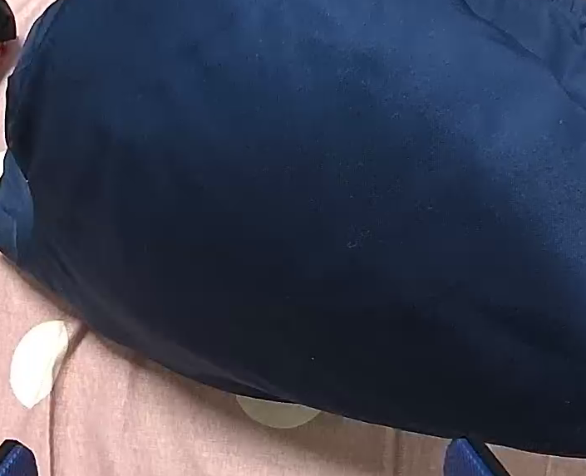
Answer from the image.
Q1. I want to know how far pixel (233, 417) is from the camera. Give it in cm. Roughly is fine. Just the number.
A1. 32

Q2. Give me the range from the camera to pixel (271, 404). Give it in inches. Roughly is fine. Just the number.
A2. 13

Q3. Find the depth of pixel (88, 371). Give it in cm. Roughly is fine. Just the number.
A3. 34

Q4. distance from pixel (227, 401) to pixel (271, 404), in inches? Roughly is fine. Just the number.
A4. 1

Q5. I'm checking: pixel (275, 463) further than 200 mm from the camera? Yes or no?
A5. yes

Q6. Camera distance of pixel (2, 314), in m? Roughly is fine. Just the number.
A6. 0.36

